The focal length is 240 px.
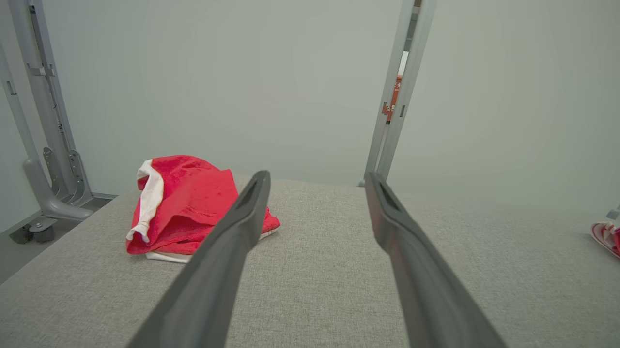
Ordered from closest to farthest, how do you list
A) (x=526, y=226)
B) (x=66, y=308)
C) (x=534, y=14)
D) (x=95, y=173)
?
(x=66, y=308), (x=526, y=226), (x=534, y=14), (x=95, y=173)

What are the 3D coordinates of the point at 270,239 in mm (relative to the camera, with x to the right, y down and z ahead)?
(-52, 95, 310)

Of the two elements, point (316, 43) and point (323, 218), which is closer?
point (323, 218)

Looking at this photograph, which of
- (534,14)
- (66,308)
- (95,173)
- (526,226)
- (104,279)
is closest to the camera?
(66,308)

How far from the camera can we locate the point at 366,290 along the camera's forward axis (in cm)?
25.4

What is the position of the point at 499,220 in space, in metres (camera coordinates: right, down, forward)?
(0.345, 0.098, 0.420)

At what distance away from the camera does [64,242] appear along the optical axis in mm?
289

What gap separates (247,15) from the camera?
0.61 meters

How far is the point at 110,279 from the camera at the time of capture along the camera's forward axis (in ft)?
0.79

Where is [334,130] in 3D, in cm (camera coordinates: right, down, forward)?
(7.7, -11.5, 73.7)

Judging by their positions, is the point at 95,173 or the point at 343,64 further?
the point at 95,173

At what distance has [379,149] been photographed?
76.3 centimetres

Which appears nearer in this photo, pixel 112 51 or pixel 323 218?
pixel 323 218

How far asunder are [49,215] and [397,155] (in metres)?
1.13

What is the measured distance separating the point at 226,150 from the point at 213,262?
2.452 feet

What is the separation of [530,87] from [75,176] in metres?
1.50

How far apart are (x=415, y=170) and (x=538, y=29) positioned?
500 millimetres

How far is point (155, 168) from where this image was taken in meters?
0.35

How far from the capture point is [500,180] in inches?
30.79

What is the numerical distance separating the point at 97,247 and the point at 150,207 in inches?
3.14

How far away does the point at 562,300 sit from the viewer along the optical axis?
0.26m

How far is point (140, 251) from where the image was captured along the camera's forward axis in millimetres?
259

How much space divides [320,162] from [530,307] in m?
0.60
